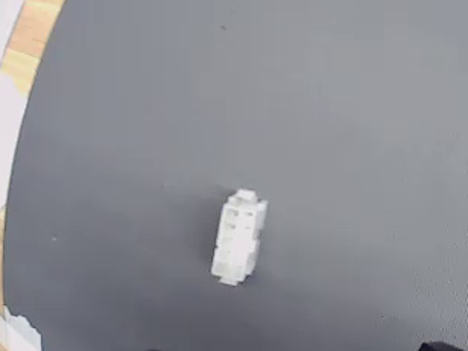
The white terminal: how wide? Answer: Looks like 12 mm.
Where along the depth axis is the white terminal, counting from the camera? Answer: Its depth is about 123 mm.
